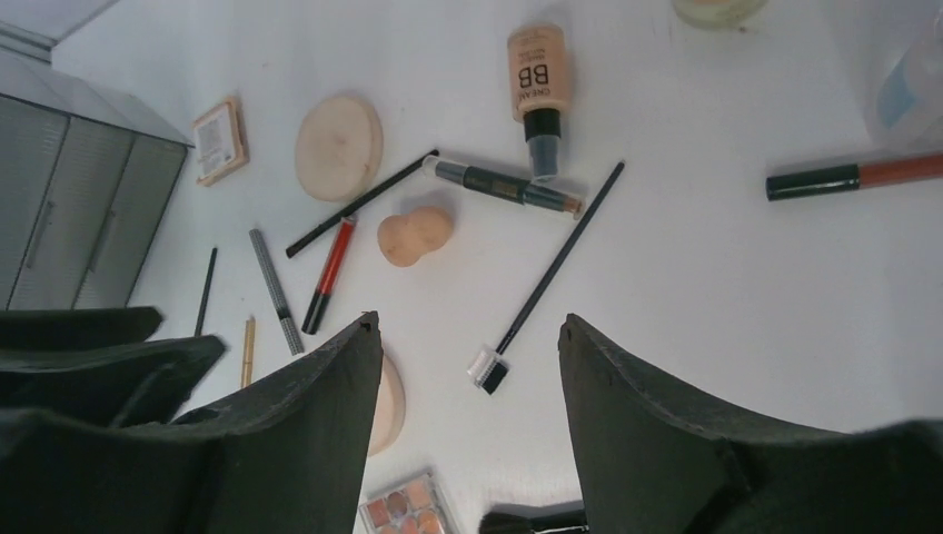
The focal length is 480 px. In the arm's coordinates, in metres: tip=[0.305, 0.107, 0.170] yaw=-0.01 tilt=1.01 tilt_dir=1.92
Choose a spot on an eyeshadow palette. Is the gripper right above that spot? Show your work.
Eyeshadow palette: pixel (404, 511)
Going straight down, the gripper lands at: (603, 300)
Error right in the image ≈ -0.145 m
Error up in the image ≈ -0.160 m
Image right, in the arm's axes = (cos(yaw), sin(yaw)) = (cos(-0.01), sin(-0.01)) = (1.000, -0.010)
Image up, in the arm's axes = (-sin(yaw), cos(yaw)) = (0.010, 1.000)
Move = error right * image right + error up * image up = -0.145 * (1.000, -0.010) + (-0.160) * (0.010, 1.000) = (-0.147, -0.159) m
New position = tip + move = (0.305, 0.107) + (-0.147, -0.159) = (0.158, -0.052) m
Distance to move = sqrt((-0.147)^2 + (-0.159)^2) = 0.217 m
Lined up (within 0.02 m)? 0.217 >= 0.02, so no
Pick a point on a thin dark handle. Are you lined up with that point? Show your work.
Thin dark handle: pixel (617, 171)
Going straight down, the gripper lands at: (603, 300)
Error right in the image ≈ 0.009 m
Error up in the image ≈ 0.079 m
Image right, in the arm's axes = (cos(yaw), sin(yaw)) = (cos(-0.01), sin(-0.01)) = (1.000, -0.010)
Image up, in the arm's axes = (-sin(yaw), cos(yaw)) = (0.010, 1.000)
Move = error right * image right + error up * image up = 0.009 * (1.000, -0.010) + 0.079 * (0.010, 1.000) = (0.010, 0.079) m
New position = tip + move = (0.305, 0.107) + (0.010, 0.079) = (0.315, 0.186) m
Distance to move = sqrt(0.010^2 + 0.079^2) = 0.080 m
Lined up (within 0.02 m)? 0.080 >= 0.02, so no
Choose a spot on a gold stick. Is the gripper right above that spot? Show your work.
Gold stick: pixel (250, 323)
Going straight down, the gripper lands at: (603, 300)
Error right in the image ≈ -0.333 m
Error up in the image ≈ -0.030 m
Image right, in the arm's axes = (cos(yaw), sin(yaw)) = (cos(-0.01), sin(-0.01)) = (1.000, -0.010)
Image up, in the arm's axes = (-sin(yaw), cos(yaw)) = (0.010, 1.000)
Move = error right * image right + error up * image up = -0.333 * (1.000, -0.010) + (-0.030) * (0.010, 1.000) = (-0.333, -0.027) m
New position = tip + move = (0.305, 0.107) + (-0.333, -0.027) = (-0.028, 0.080) m
Distance to move = sqrt((-0.333)^2 + (-0.027)^2) = 0.334 m
Lined up (within 0.02 m)? 0.334 >= 0.02, so no
